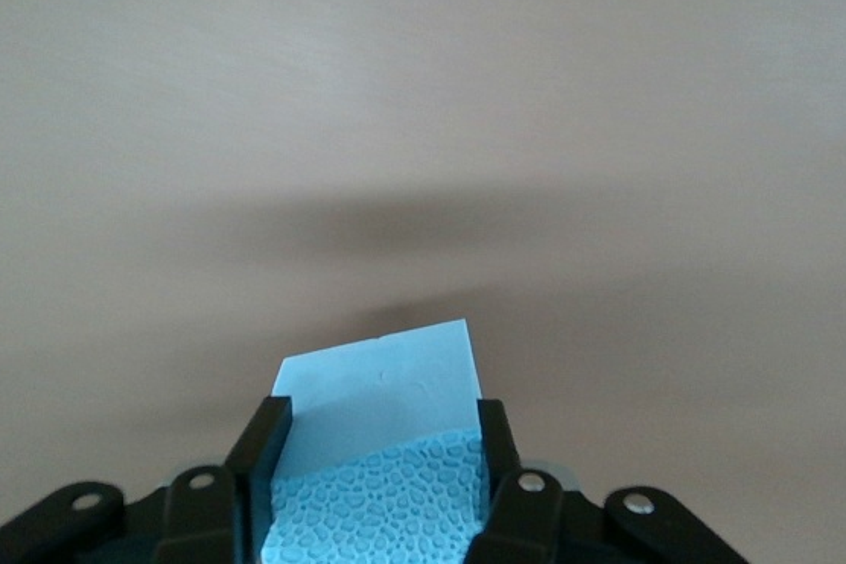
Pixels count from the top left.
grip width for the light sky-blue block at (381, 392) (inches) = 2.0
